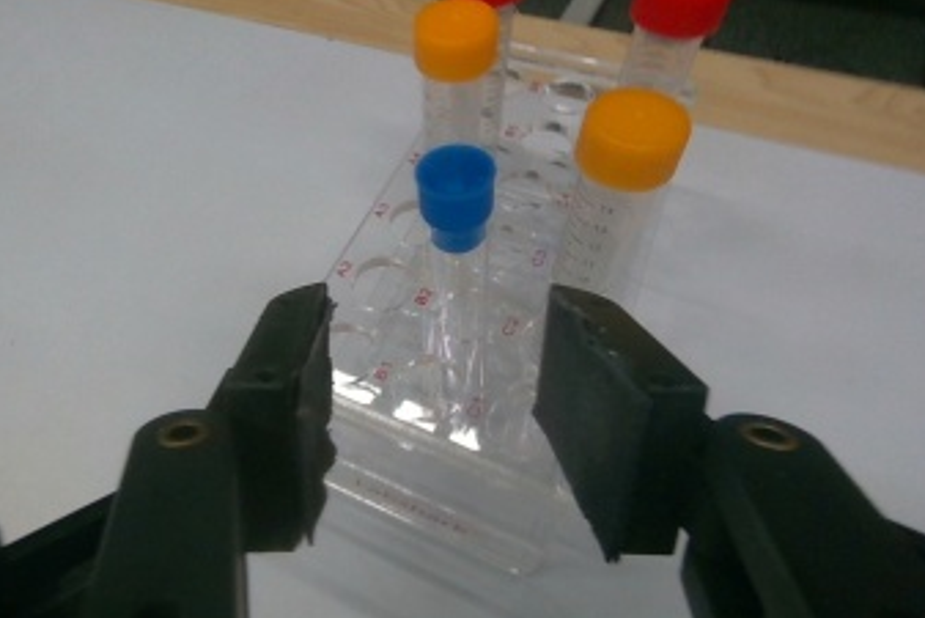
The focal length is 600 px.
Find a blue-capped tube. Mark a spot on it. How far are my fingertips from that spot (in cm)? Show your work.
Where the fingertips would meet: at (425, 336), depth ≈ 11.2 cm
Blue-capped tube: at (457, 207), depth ≈ 12.1 cm
Forward = object depth - fingertip depth = 12.1 - 11.2 = 0.9 cm
Right of the fingertips ≈ 0.7 cm
Down from the fingertips ≈ -2.6 cm
Distance = √(forward² + right² + down²) = √(0.9² + 0.7² + (-2.6)²) = 2.8 cm
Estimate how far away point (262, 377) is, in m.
0.075
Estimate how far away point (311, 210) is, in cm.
27.8
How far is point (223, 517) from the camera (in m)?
0.056
